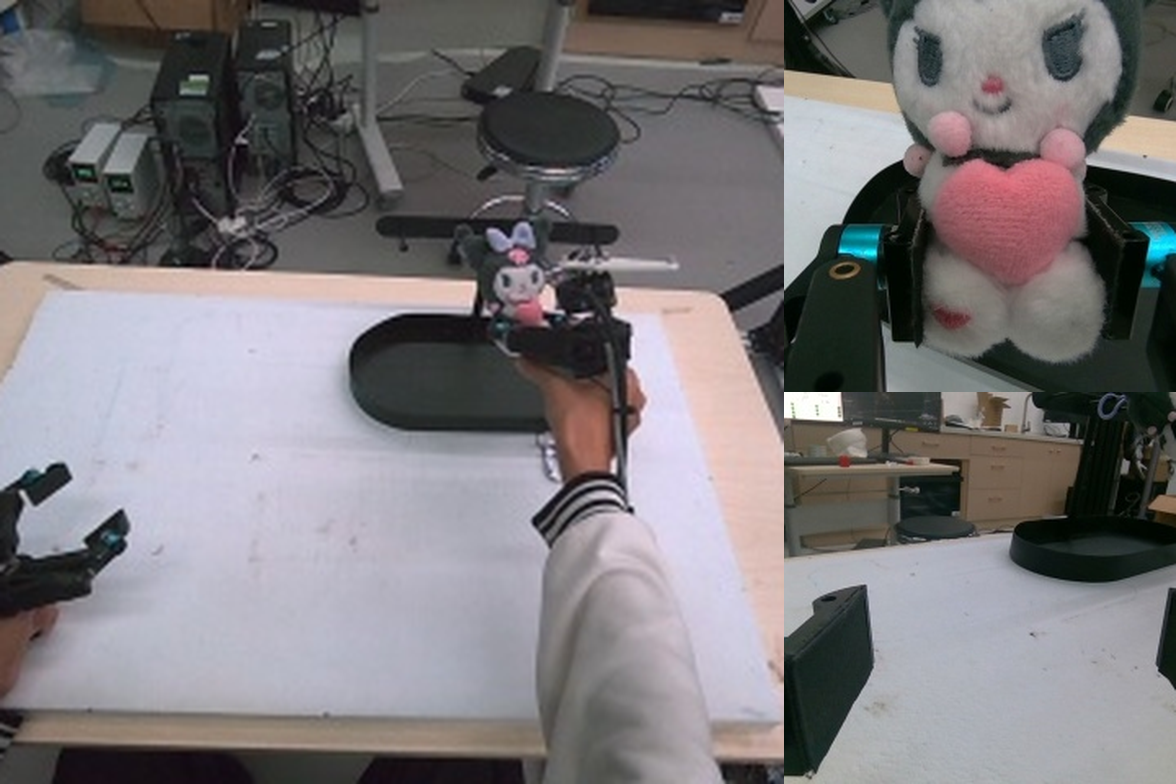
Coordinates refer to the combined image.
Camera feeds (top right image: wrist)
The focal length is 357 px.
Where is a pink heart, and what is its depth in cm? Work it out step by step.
Location: (1005, 216)
Edge pixels: (955, 173), (1063, 245)
Apparent size = √((1063 - 955)² + (245 - 173)²) = 130 px
Actual size ≈ 2.9 cm
Depth = focal length × actual size / apparent size = 357 × 2.9 / 130 = 8.0 cm
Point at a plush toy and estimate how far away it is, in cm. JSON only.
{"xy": [1008, 154], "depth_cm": 8.1}
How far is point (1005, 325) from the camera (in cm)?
8.1
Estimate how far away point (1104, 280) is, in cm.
8.0
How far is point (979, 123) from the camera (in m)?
0.08
